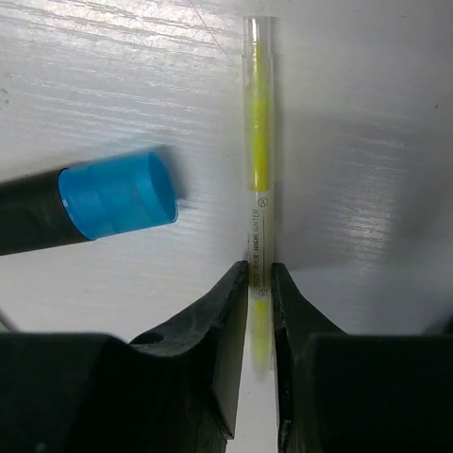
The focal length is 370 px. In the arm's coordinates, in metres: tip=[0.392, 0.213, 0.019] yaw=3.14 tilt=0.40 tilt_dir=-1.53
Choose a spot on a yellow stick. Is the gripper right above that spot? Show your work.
Yellow stick: at (260, 142)
Spot straight below the gripper: (259, 267)
Error right in the image ≈ 0.002 m
Error up in the image ≈ 0.052 m
Image right, in the arm's axes = (cos(yaw), sin(yaw)) = (cos(3.14), sin(3.14)) = (-1.000, 0.002)
Image up, in the arm's axes = (-sin(yaw), cos(yaw)) = (-0.002, -1.000)
Move = error right × image right + error up × image up = 0.002 × (-1.000, 0.002) + 0.052 × (-0.002, -1.000) = (-0.002, -0.052) m
Goal = tip + move = (0.392, 0.213) + (-0.002, -0.052) = (0.390, 0.161) m
Distance to move = √((-0.002)² + (-0.052)²) = 0.052 m
Lined up (within 0.02 m)? 0.052 ≥ 0.02, so no
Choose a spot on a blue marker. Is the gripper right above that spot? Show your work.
Blue marker: at (86, 203)
Spot straight below the gripper: (259, 267)
Error right in the image ≈ -0.056 m
Error up in the image ≈ 0.035 m
Image right, in the arm's axes = (cos(yaw), sin(yaw)) = (cos(3.14), sin(3.14)) = (-1.000, 0.002)
Image up, in the arm's axes = (-sin(yaw), cos(yaw)) = (-0.002, -1.000)
Move = error right × image right + error up × image up = -0.056 × (-1.000, 0.002) + 0.035 × (-0.002, -1.000) = (0.056, -0.035) m
Goal = tip + move = (0.392, 0.213) + (0.056, -0.035) = (0.448, 0.178) m
Distance to move = √(0.056² + (-0.035)²) = 0.066 m
Lined up (within 0.02 m)? 0.066 ≥ 0.02, so no
